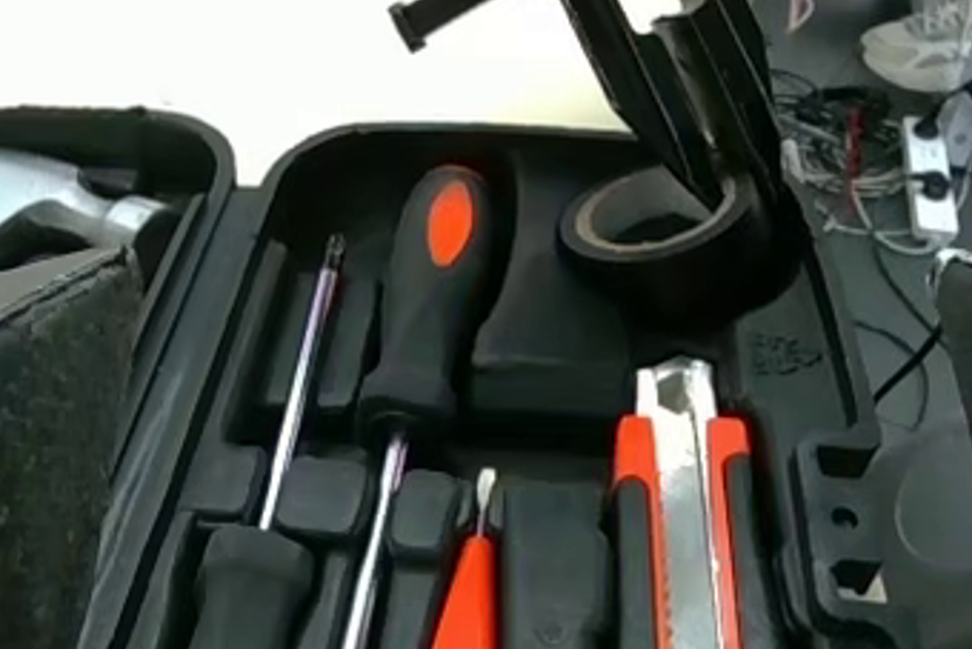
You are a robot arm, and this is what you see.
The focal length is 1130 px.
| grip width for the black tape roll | 45 millimeters. |
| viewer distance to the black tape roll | 259 millimeters. |
